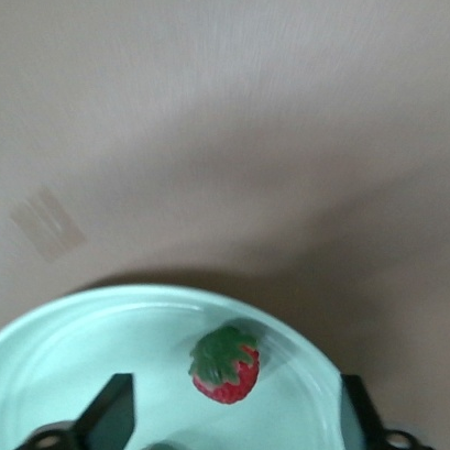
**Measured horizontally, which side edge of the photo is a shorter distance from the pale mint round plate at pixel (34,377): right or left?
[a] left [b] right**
a

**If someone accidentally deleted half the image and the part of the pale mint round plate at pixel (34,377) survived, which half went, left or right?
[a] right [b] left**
a

